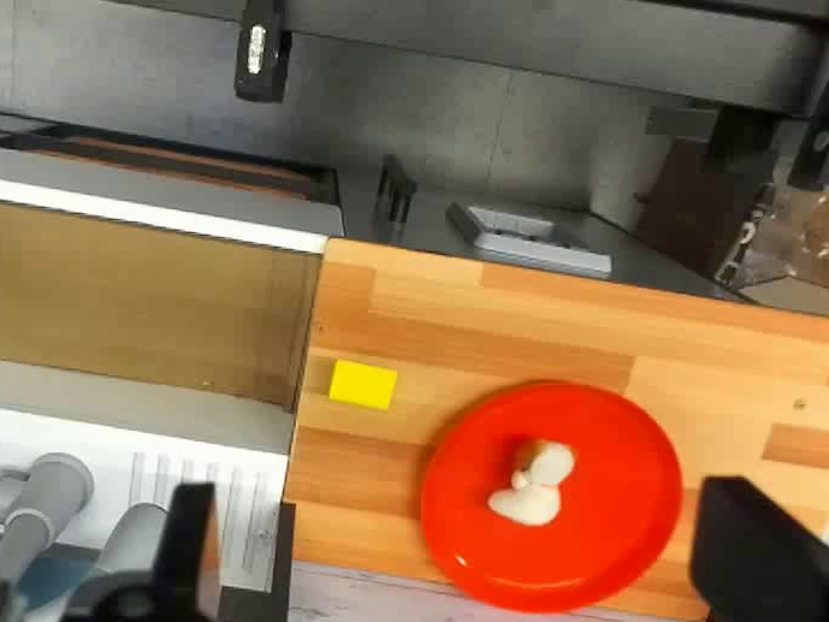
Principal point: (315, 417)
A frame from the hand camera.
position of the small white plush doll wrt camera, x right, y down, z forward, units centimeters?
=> (15.3, 6.1, 63.7)
